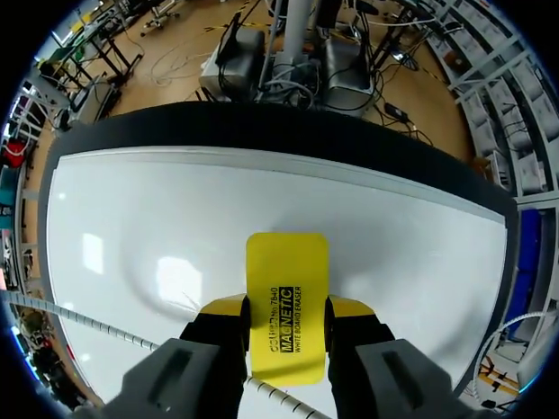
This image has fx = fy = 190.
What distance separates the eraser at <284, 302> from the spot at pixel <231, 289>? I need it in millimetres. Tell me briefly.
68 millimetres or so.
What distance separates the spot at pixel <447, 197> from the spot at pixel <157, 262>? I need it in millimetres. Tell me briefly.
317 millimetres or so.
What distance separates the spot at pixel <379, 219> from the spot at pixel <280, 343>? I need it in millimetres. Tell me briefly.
129 millimetres or so.
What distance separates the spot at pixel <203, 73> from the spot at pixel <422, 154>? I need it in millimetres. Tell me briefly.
903 millimetres or so.
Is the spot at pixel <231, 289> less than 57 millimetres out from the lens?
No
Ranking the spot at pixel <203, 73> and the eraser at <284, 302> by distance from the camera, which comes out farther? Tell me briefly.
The spot at pixel <203, 73>, by depth.
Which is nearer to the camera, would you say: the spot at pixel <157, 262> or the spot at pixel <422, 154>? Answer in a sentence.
The nearer one is the spot at pixel <157, 262>.
